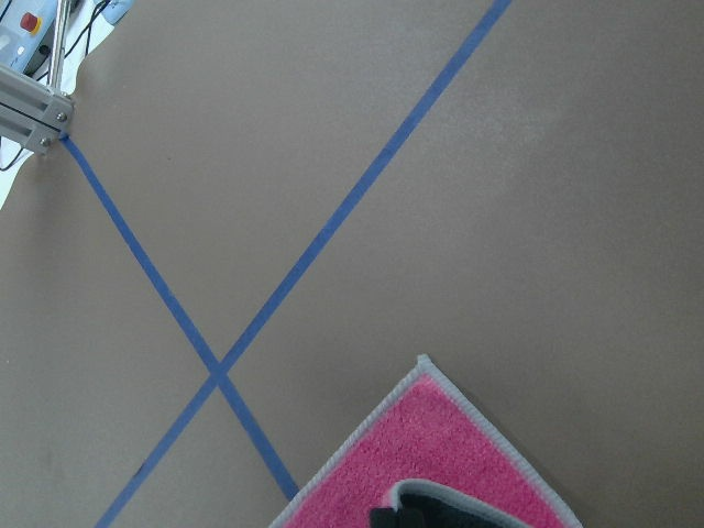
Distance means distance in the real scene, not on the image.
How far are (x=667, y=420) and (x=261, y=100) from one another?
1.089 ft

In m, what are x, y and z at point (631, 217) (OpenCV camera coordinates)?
(0.129, -0.021, 0.233)

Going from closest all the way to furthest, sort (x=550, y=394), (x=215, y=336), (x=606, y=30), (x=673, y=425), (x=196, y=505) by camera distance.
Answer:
(x=673, y=425)
(x=550, y=394)
(x=606, y=30)
(x=196, y=505)
(x=215, y=336)

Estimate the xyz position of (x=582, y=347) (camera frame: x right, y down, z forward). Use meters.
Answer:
(0.105, 0.039, 0.231)

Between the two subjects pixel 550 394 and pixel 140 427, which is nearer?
pixel 550 394

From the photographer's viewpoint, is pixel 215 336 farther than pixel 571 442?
Yes

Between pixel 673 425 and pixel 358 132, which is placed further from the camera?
pixel 358 132

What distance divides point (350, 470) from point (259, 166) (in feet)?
0.721

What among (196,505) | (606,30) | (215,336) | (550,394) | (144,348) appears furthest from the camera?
(144,348)

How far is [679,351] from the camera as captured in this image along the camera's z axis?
0.691 feet

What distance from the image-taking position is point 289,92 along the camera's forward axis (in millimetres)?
377

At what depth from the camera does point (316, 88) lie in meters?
0.363

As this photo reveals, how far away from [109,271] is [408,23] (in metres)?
0.317

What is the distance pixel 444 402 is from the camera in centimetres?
25.6

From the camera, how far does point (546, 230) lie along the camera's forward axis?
0.253m

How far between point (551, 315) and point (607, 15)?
16.0 centimetres

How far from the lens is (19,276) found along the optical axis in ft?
1.719

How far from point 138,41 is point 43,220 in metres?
0.209

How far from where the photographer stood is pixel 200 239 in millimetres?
389

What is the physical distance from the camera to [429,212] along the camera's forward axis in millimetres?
290

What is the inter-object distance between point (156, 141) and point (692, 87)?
1.309 feet

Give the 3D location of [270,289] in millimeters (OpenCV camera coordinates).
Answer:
(-55, 18, 339)

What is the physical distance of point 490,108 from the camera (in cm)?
28.6
